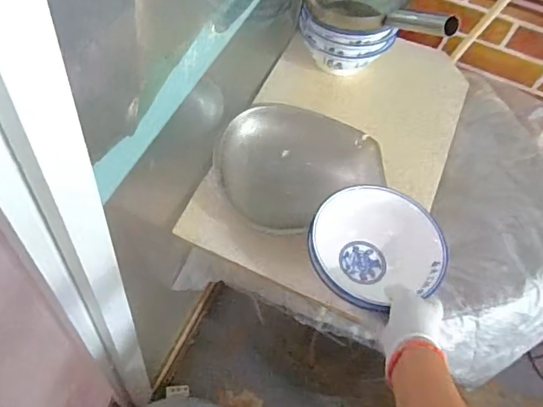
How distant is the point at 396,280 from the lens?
734 mm

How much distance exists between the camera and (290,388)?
1425mm

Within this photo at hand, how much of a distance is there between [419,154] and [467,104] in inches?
6.51

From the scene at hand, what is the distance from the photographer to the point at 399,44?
3.473 ft

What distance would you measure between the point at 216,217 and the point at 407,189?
0.345m

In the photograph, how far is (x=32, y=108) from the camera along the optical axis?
327mm

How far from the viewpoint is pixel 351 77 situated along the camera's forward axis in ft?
3.397

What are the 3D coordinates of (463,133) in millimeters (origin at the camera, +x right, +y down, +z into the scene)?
(342, -130, 993)

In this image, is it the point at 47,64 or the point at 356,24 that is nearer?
the point at 47,64

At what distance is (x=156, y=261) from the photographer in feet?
4.567

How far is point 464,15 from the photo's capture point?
1.077 m

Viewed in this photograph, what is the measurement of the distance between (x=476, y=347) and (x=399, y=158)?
1.113 feet

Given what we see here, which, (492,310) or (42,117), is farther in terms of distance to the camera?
(492,310)

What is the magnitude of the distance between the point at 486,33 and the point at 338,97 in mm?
374

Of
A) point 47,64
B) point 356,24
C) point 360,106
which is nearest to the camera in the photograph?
point 47,64

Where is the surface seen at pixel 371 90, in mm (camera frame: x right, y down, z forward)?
(186, -222, 1026)

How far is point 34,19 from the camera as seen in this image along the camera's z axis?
0.291 m

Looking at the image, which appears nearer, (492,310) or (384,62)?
(492,310)

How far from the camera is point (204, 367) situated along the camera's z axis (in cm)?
149.2

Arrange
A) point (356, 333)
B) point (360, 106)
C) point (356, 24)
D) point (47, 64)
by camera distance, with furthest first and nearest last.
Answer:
point (360, 106) → point (356, 24) → point (356, 333) → point (47, 64)

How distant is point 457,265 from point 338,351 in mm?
668

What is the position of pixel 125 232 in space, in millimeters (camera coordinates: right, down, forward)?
(-412, 82, 1338)

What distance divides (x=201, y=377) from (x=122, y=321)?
2.647 ft
